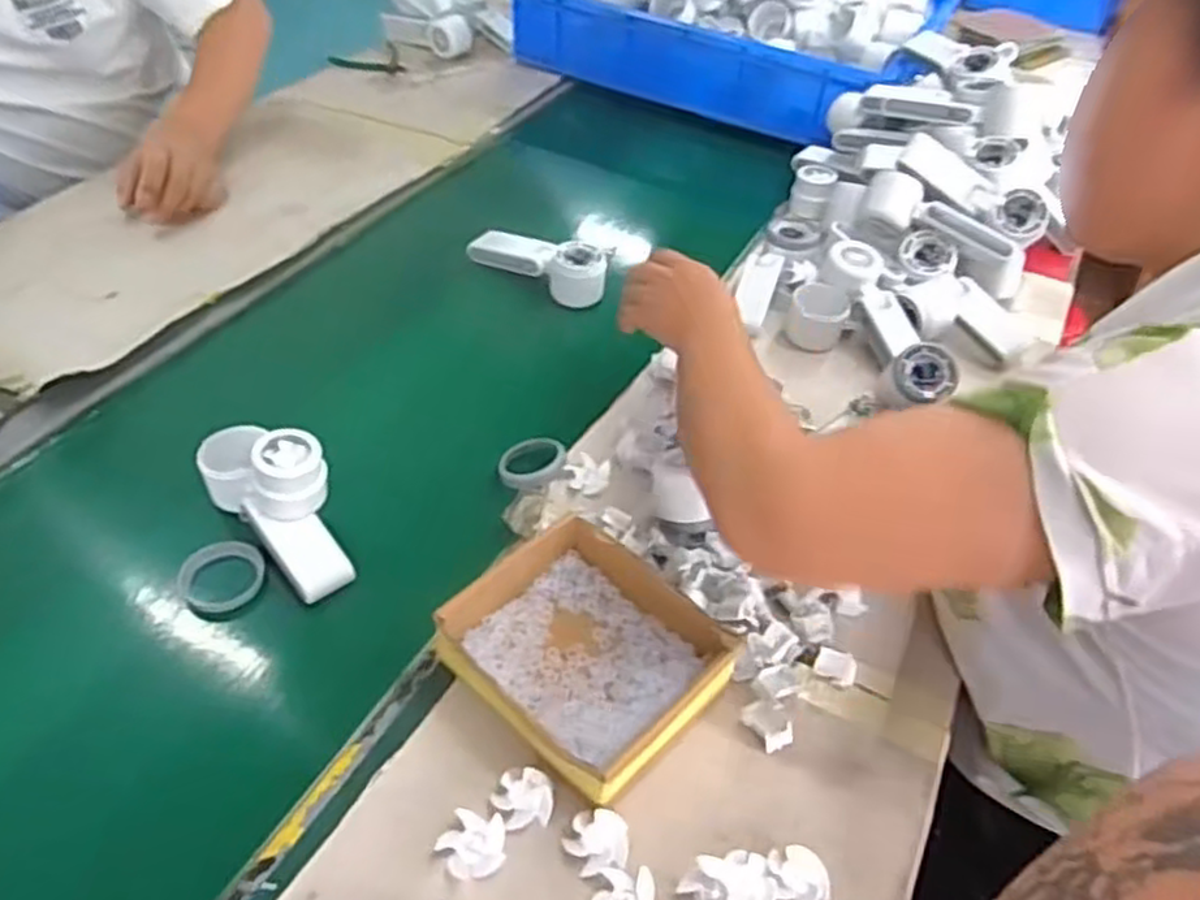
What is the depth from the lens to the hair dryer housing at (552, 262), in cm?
98.9
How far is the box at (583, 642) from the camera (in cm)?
60.1
